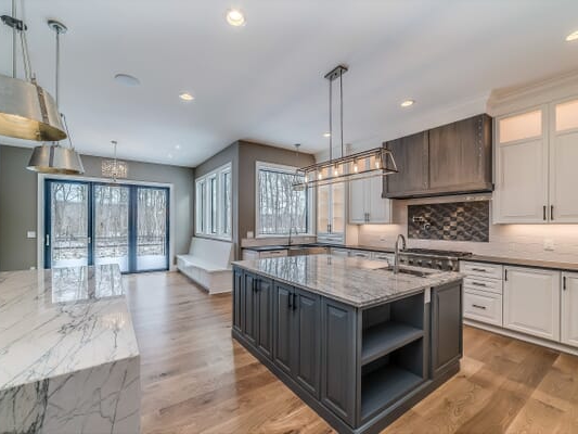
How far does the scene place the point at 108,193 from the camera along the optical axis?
646 cm

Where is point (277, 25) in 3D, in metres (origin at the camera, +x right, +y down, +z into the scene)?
(-0.10, -1.53, 2.12)

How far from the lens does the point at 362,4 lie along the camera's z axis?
1.96 m

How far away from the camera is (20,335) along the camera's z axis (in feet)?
3.65

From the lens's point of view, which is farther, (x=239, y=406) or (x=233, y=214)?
(x=233, y=214)

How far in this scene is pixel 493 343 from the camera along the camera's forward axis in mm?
3120

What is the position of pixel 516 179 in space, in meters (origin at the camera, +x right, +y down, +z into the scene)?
(2.81, -0.46, 3.39)

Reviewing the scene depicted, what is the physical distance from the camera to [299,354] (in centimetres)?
210

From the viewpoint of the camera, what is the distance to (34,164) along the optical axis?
2.08 meters

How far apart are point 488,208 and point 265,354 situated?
11.6 feet

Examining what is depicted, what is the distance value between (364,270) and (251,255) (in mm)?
2750

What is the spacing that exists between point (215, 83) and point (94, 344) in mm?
2810

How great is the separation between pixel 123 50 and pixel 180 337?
308 centimetres

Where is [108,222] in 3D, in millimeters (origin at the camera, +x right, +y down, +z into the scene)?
(-4528, 153, 6459)

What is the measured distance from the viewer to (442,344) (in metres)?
2.29

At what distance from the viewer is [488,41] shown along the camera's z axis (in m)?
2.40

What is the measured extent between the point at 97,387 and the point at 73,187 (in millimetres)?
6969

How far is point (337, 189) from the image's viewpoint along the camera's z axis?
5.71 m

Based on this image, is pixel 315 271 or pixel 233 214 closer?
pixel 315 271

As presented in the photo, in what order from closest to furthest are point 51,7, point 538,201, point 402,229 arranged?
1. point 51,7
2. point 538,201
3. point 402,229

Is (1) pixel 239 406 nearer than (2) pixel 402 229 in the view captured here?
Yes

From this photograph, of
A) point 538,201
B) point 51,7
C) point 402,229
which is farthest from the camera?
point 402,229

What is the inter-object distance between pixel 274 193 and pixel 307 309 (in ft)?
12.6
